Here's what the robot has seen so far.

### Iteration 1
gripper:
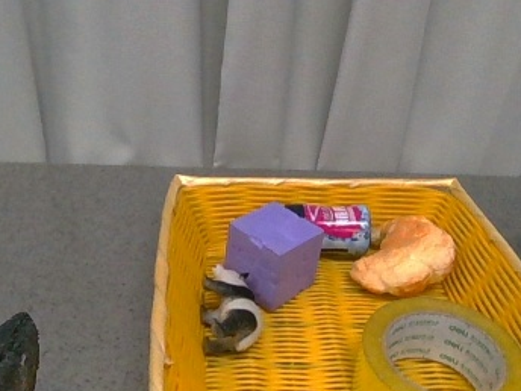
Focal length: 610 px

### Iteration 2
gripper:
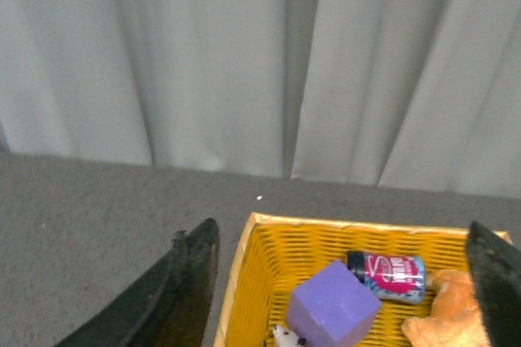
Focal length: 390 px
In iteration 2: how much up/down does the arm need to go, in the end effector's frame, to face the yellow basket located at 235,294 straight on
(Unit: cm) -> Down by 19.8 cm
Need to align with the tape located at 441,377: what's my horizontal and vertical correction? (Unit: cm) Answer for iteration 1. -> Right by 15.0 cm / down by 25.9 cm
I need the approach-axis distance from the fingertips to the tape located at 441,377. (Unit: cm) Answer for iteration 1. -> 25.7 cm
